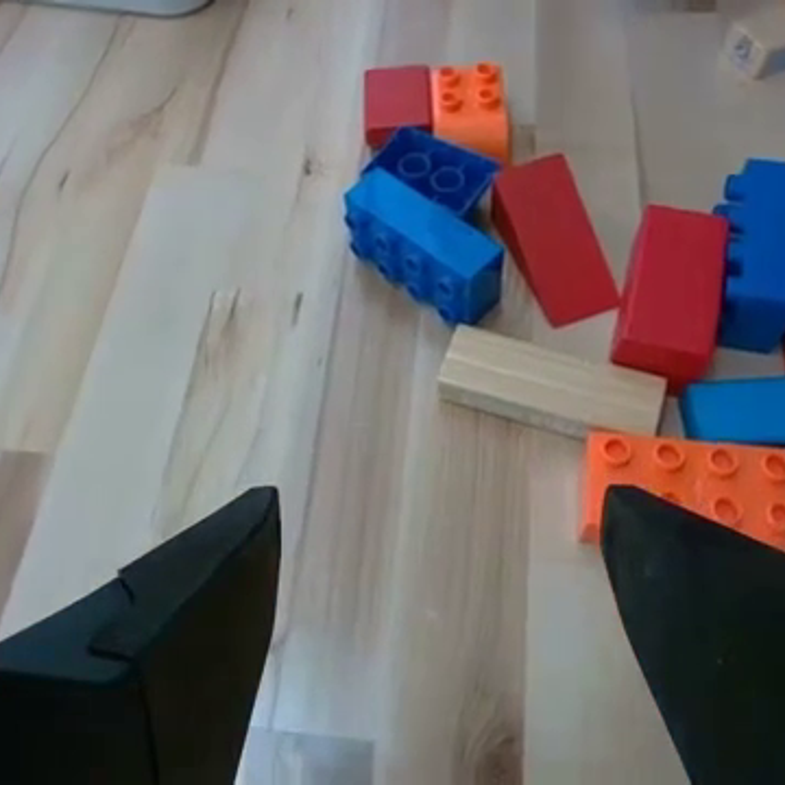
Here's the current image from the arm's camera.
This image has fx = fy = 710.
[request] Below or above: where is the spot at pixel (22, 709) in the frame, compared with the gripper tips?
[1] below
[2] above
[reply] 1
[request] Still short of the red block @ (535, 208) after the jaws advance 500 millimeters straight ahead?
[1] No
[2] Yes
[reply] 1
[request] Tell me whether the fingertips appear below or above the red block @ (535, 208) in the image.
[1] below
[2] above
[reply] 1
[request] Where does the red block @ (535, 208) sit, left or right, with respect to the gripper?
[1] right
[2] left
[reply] 1
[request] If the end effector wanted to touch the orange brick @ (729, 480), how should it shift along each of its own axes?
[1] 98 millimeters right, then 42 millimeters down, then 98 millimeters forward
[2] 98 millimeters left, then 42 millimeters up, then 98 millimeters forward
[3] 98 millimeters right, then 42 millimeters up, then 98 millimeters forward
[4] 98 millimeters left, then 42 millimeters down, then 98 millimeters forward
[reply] 1
